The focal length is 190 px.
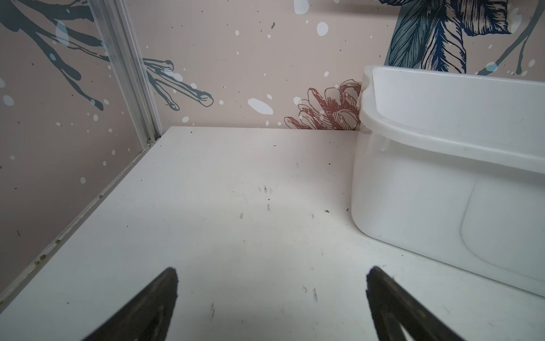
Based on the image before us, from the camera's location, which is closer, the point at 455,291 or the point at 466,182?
the point at 466,182

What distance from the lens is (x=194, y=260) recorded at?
211mm

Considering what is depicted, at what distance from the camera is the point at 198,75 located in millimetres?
429

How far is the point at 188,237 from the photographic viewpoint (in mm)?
233

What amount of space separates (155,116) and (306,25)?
39.0cm

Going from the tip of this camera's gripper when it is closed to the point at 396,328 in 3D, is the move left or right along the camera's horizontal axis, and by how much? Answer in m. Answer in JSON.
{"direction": "right", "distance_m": 0.052}

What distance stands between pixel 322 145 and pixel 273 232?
243mm

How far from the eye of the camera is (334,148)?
0.41m

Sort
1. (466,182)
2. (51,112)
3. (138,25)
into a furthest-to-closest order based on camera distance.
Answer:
(138,25) → (51,112) → (466,182)

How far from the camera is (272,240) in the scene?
232mm

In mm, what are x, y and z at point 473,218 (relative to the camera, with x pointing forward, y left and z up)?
(164, -174, -42)

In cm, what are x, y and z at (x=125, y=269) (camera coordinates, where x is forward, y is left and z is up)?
(20.1, 15.4, -10.2)

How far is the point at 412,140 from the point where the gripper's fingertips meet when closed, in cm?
13.2

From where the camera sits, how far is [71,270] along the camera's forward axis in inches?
7.80

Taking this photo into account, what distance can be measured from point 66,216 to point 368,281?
16.34 inches

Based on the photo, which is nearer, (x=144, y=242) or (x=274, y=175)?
(x=144, y=242)

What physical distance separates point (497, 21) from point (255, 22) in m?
0.50

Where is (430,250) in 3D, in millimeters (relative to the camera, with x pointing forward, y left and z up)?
(204, -170, -84)

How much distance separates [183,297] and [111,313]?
61 millimetres

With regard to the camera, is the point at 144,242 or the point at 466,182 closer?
the point at 466,182

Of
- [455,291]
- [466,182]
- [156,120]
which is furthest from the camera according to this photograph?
[156,120]

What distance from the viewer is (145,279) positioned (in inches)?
7.64

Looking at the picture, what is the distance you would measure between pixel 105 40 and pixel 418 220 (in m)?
0.55

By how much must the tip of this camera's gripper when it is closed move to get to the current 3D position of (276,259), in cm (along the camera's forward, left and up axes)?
(12.0, -0.6, -4.6)

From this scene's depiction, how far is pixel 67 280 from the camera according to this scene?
0.626 ft

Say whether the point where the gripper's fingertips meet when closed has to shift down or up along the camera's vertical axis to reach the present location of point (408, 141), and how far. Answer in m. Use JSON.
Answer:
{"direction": "up", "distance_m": 0.068}

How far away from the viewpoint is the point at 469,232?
0.17m
